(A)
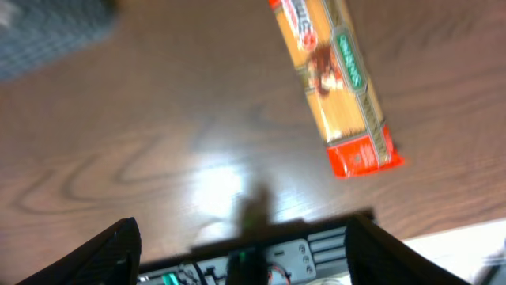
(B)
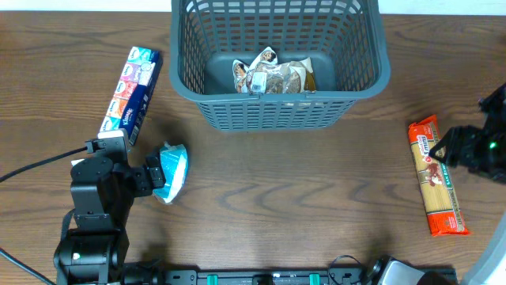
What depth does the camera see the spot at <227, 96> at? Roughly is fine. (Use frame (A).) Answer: Approx. 358mm
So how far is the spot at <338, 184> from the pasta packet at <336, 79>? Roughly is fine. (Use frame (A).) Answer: Approx. 155mm
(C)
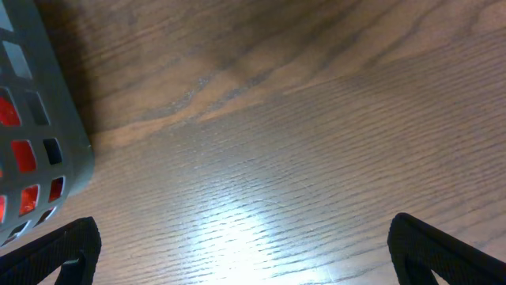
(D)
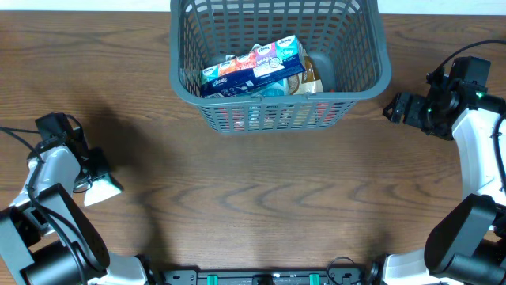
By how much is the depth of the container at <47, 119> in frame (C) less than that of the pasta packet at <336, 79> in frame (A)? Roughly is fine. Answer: 118mm
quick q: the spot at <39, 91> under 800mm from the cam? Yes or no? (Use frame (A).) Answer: Yes
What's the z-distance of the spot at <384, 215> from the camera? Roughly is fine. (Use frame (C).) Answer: Approx. 209mm
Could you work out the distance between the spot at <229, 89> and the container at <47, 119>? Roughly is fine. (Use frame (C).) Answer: Approx. 138mm
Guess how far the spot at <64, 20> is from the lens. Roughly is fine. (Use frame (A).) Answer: Approx. 277mm
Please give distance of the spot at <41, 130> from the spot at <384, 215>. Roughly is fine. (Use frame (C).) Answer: Approx. 268mm
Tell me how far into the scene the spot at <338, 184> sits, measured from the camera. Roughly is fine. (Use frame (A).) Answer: Approx. 375mm
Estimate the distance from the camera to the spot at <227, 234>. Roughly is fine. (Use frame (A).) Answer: Approx. 412mm
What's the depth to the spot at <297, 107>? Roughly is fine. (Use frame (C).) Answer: Approx. 209mm
